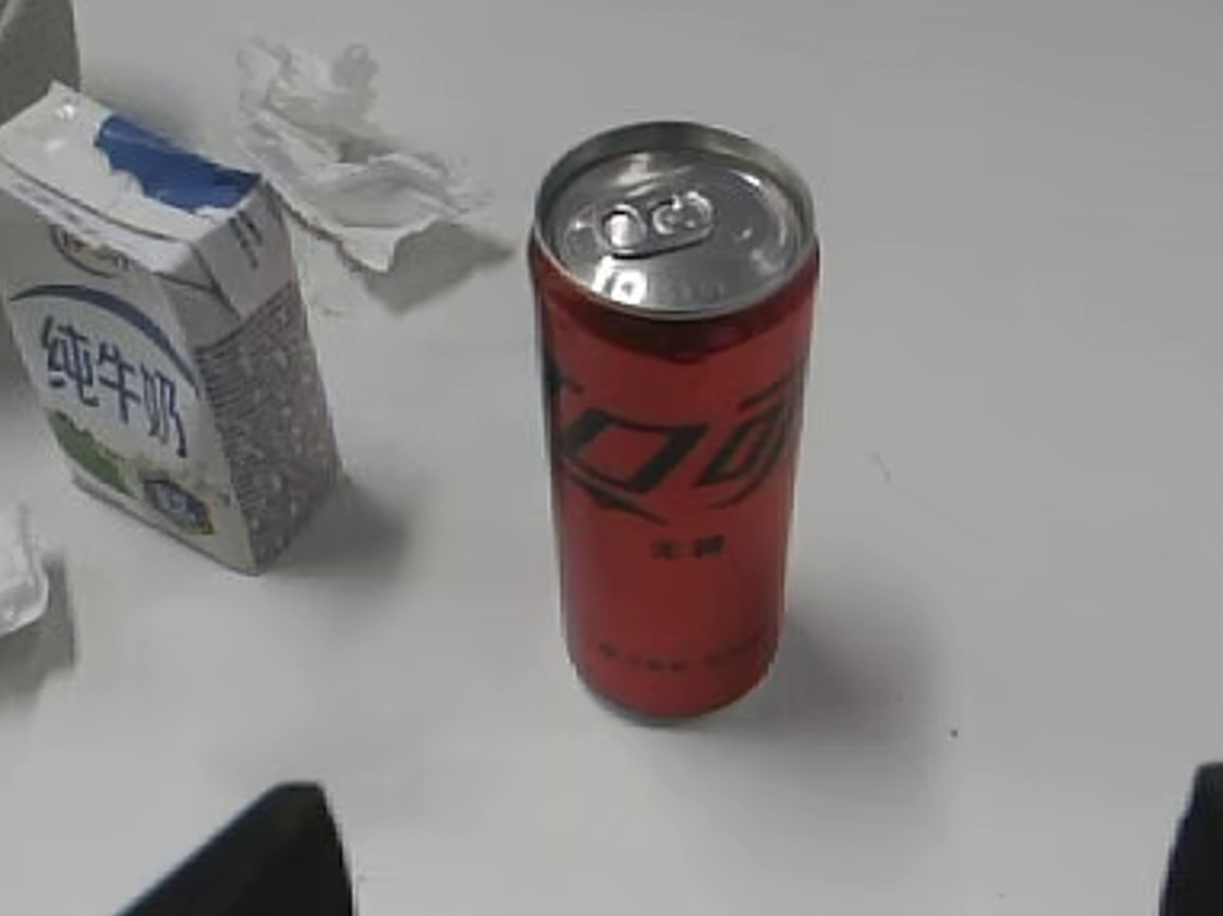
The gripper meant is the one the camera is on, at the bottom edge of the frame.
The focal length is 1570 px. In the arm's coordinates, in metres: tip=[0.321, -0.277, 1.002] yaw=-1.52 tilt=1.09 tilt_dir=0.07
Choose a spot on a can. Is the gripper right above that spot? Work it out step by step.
Can: pixel (673, 251)
Where the gripper would land: below the picture
Error right in the picture ≈ -0.017 m
Error up in the picture ≈ 0.172 m
Picture right, in the arm's axes = (cos(yaw), sin(yaw)) = (cos(-1.52), sin(-1.52)) = (0.051, -0.999)
Picture up, in the arm's axes = (-sin(yaw), cos(yaw)) = (0.999, 0.051)
Move = error right × picture right + error up × picture up = -0.017 × (0.051, -0.999) + 0.172 × (0.999, 0.051) = (0.171, 0.026) m
New position = tip + move = (0.321, -0.277) + (0.171, 0.026) = (0.492, -0.251) m
Distance to move = √(0.171² + 0.026²) = 0.173 m
Lined up (within 0.02 m)? 0.173 ≥ 0.02, so no
